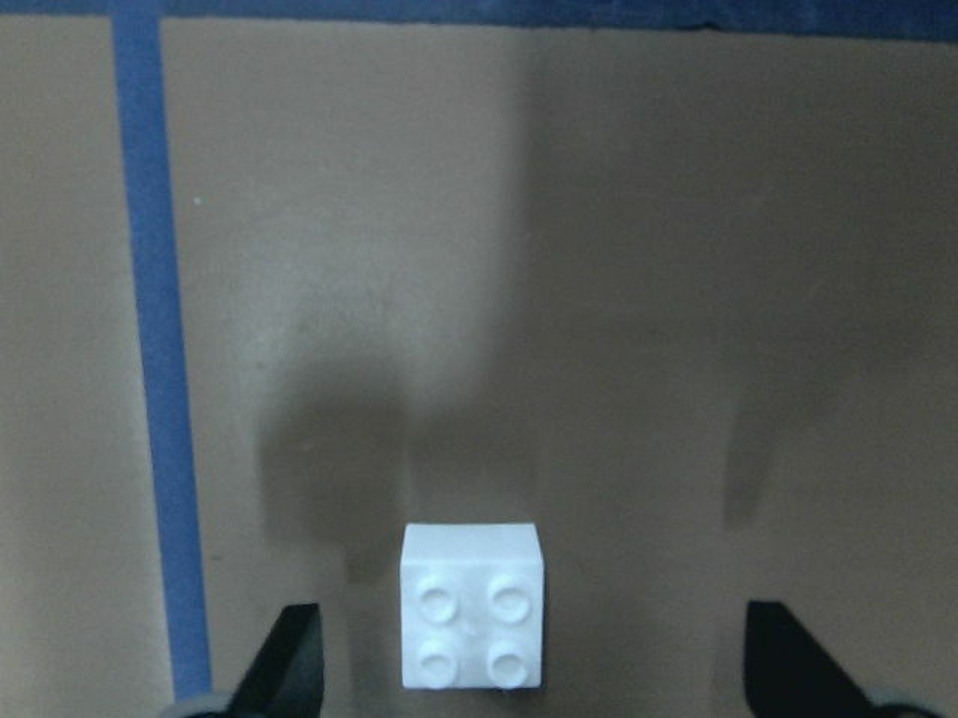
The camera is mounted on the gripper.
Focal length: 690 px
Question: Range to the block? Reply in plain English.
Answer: The block has a depth from the camera of 0.163 metres.

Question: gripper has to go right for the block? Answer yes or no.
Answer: no

